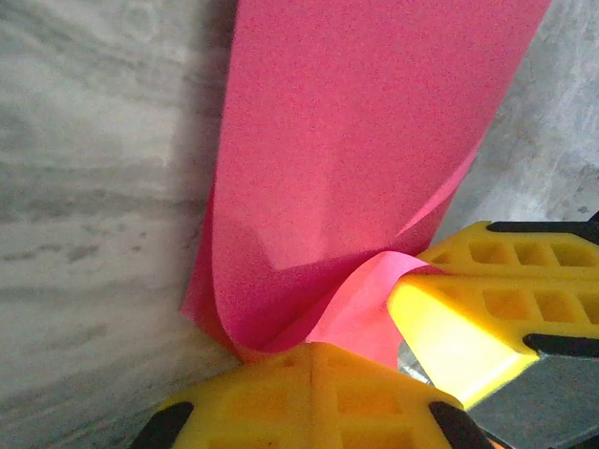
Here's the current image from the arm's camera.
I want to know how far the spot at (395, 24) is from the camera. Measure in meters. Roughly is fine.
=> The depth is 0.06 m.
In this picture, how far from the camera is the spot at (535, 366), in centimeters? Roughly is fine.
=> 9 cm or so.
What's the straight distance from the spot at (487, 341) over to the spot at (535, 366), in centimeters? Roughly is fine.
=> Straight line: 1 cm.
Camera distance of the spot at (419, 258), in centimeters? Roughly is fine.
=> Roughly 12 cm.
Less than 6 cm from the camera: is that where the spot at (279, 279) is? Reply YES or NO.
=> NO
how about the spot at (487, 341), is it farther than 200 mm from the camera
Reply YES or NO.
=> NO
